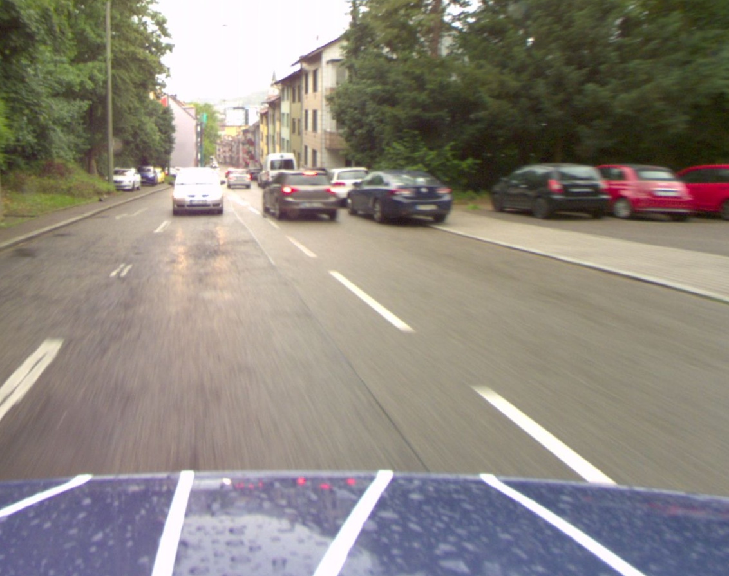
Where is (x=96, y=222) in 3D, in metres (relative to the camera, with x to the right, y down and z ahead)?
(-8.19, -1.82, 16.62)

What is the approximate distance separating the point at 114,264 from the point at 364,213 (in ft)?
32.1

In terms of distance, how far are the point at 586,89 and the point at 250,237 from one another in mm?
14142

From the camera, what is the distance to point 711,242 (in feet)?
46.7

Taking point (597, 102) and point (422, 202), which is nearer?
point (422, 202)

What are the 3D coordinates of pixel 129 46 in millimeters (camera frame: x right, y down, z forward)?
(-13323, -13830, 30278)

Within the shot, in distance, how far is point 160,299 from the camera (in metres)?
7.16

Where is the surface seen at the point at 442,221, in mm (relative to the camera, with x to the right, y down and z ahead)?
(1856, -1840, 16983)

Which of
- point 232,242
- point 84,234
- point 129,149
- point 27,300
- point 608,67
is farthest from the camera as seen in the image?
point 129,149

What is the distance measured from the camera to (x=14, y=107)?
1481 centimetres

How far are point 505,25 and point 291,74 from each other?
28.5 metres

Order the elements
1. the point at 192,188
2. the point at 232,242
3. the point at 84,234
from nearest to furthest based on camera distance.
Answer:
the point at 232,242, the point at 84,234, the point at 192,188

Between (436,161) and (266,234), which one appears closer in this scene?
(266,234)

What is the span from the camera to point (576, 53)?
68.2ft

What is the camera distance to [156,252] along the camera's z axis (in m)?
10.9

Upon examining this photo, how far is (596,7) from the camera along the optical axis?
20.6 meters

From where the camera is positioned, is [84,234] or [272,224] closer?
[84,234]

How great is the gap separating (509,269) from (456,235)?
4.65 m

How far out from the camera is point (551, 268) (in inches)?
437

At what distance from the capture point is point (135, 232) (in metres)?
14.0

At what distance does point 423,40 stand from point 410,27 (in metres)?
2.31

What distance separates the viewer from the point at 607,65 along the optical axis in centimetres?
2014

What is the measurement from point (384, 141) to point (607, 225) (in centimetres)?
1318
